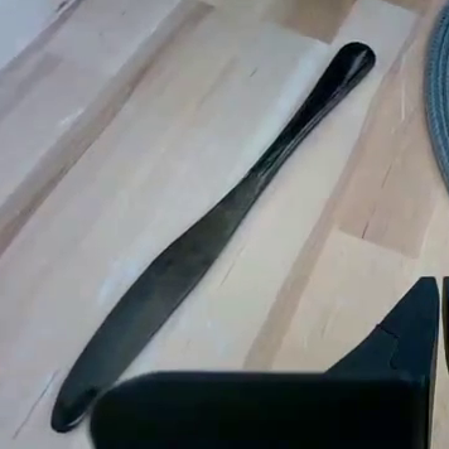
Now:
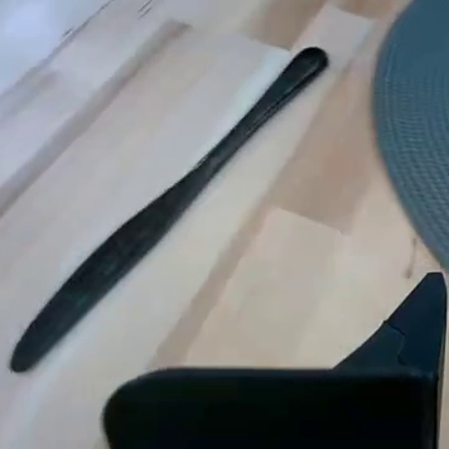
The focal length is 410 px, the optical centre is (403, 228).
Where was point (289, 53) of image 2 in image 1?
[330, 48]
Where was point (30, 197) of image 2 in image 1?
[49, 214]
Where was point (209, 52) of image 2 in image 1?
[239, 40]
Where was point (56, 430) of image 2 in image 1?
out of view
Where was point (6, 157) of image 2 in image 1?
[11, 162]
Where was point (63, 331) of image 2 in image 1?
[114, 377]
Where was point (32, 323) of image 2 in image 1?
[75, 369]
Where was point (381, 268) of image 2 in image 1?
out of view
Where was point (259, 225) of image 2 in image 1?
[320, 249]
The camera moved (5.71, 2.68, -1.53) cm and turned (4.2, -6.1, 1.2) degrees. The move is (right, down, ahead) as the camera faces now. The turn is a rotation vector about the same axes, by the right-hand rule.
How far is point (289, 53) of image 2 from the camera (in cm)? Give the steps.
In image 1: (330, 48)
Lens distortion: small
Corrected for the turn = (330, 48) rotated by (-4.2, 6.1, -1.2) degrees = (373, 86)
Disparity in x = 373 - 289 = 84 px
Pixels from centre = 373 - 403 = -30 px
Depth = (focal length · move right - pixels from centre · move ahead) / disparity = (410 · 5.71 - (-30) · (-1.53)) / 84 = (2341.1 - 45.9) / 84 = 2295.2 / 84 = 27.3 cm
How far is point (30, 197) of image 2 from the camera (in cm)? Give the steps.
In image 1: (49, 214)
Lens distortion: too large to triangulate
Depth ≈ 21.2 cm
